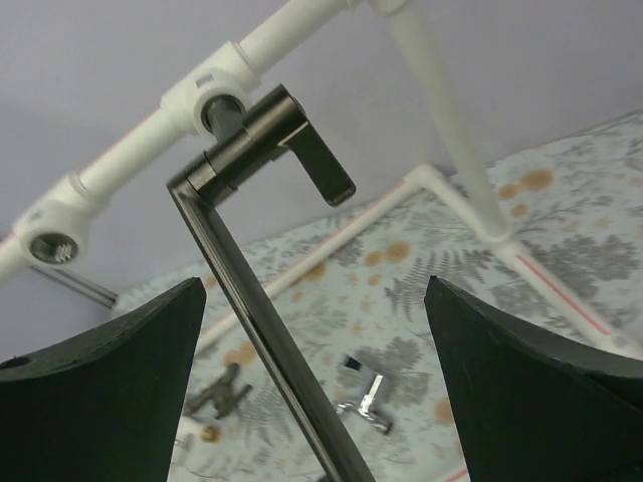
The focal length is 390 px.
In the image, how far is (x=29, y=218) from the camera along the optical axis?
0.258m

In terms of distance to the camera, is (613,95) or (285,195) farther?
(285,195)

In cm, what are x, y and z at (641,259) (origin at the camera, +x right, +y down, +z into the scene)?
(34.4, 1.8, 41.6)

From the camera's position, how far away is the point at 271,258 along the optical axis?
751 millimetres

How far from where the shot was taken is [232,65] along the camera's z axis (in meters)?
0.251

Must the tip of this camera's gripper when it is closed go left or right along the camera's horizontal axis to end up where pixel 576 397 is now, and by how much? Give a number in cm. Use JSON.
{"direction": "right", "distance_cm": 4.5}

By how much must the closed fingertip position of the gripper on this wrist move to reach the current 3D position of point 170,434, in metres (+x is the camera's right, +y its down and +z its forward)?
(-0.042, 0.040, -0.033)

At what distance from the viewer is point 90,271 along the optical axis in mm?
948

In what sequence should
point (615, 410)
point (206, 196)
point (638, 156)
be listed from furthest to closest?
point (638, 156) → point (206, 196) → point (615, 410)

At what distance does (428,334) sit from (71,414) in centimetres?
47.2

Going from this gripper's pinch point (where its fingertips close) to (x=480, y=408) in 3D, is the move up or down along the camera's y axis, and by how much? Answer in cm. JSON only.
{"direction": "down", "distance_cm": 2.6}

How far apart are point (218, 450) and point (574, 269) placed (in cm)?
52.8

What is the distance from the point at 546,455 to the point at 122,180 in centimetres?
28.5

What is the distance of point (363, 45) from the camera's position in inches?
19.46

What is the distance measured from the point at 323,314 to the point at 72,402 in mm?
544

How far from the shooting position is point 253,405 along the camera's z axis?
1.900ft

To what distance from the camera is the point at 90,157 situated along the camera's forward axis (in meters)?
0.664

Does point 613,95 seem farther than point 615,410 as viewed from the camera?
Yes

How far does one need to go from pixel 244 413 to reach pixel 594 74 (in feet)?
2.170

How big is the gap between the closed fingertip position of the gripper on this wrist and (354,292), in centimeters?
45.5

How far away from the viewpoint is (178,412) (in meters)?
0.123

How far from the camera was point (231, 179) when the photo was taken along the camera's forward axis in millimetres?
206

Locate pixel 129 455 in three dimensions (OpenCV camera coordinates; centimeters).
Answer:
(-4.5, 5.0, 9.1)

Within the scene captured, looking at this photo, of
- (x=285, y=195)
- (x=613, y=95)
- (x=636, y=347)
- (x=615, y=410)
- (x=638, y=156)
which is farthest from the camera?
(x=285, y=195)

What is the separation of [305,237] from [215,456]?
380mm

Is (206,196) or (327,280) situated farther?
(327,280)

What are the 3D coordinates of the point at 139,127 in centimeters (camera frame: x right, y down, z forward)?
(-12.4, -7.9, 26.8)
